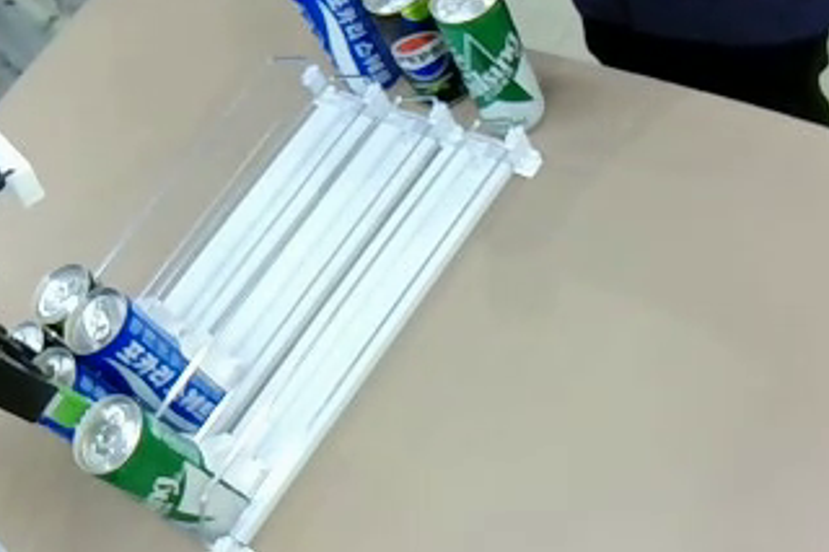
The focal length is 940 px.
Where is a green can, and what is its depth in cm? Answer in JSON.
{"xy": [472, 16], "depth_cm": 63.4}
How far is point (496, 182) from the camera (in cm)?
71.2
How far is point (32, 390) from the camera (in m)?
0.521
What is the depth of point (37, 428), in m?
0.784
